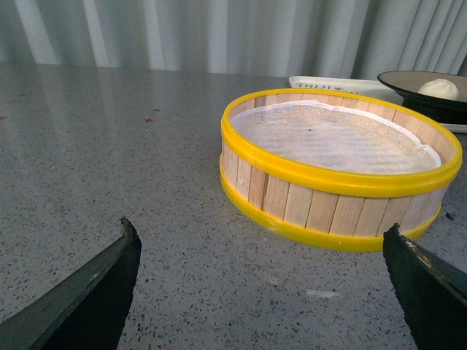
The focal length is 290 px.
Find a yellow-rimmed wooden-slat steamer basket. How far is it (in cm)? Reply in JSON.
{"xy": [319, 207], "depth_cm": 20.7}
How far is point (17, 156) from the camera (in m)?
0.33
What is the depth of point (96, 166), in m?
0.32
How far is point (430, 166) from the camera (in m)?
0.27
